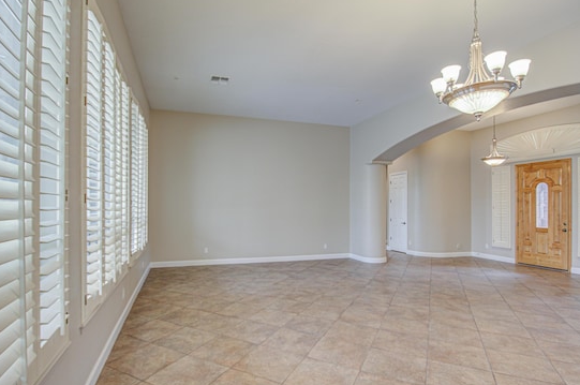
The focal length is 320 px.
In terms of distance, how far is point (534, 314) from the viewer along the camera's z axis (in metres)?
4.04

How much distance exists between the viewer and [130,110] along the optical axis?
3745mm

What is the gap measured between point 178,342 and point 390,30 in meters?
4.07

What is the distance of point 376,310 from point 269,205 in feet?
12.8

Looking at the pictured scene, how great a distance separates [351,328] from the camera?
139 inches

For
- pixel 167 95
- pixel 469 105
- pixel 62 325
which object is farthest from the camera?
pixel 167 95

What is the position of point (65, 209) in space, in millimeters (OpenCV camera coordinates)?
(-1207, 93, 1689)

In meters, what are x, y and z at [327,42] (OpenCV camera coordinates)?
(0.46, -1.84, 3.92)

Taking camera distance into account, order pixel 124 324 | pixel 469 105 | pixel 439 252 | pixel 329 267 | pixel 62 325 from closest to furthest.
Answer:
1. pixel 62 325
2. pixel 469 105
3. pixel 124 324
4. pixel 329 267
5. pixel 439 252

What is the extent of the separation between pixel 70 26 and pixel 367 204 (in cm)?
667

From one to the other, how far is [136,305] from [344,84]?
4.56 metres

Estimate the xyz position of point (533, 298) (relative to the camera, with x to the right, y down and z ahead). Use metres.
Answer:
(3.62, 1.58, 4.73)

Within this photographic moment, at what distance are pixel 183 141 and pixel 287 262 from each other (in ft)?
11.9

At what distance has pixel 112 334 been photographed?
295 cm

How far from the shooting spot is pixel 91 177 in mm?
2221

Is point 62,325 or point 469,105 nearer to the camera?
point 62,325

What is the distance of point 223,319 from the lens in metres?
3.78

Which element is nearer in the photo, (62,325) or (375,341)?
(62,325)

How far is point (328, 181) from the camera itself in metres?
8.01

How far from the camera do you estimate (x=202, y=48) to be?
4107 millimetres

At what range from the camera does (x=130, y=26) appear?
3.57 meters

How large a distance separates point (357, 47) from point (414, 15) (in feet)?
2.68

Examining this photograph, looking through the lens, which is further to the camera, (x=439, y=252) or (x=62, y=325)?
(x=439, y=252)
